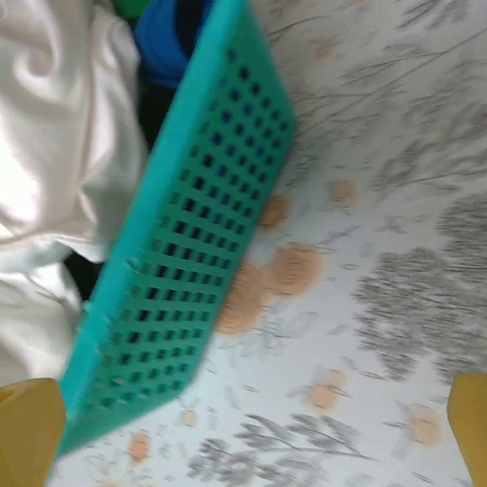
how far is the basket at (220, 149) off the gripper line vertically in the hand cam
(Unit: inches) up: 1.4
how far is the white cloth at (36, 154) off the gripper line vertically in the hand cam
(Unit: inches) up: 1.6
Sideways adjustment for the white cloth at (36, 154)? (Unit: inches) left: 3.1
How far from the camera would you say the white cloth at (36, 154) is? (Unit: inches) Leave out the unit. 5.7
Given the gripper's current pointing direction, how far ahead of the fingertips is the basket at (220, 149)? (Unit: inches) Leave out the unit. 3.9
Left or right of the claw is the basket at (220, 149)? left
